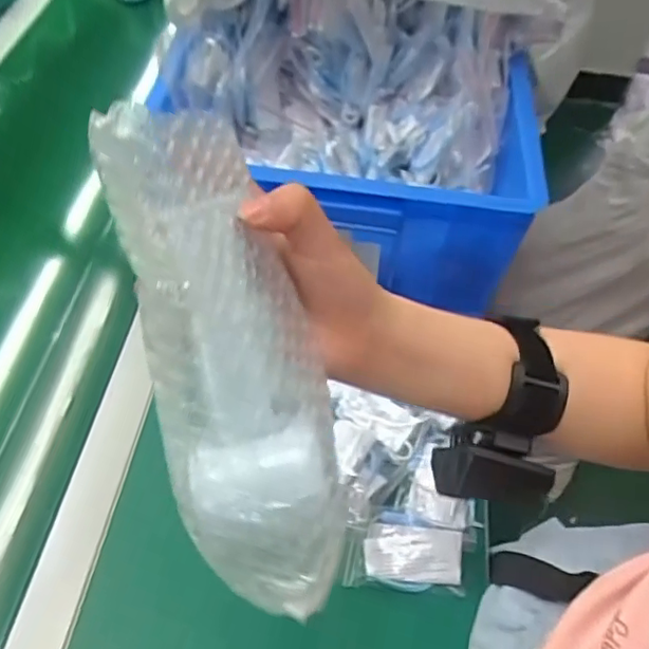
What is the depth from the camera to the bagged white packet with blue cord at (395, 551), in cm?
48.6
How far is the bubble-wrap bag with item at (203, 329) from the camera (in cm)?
24.8
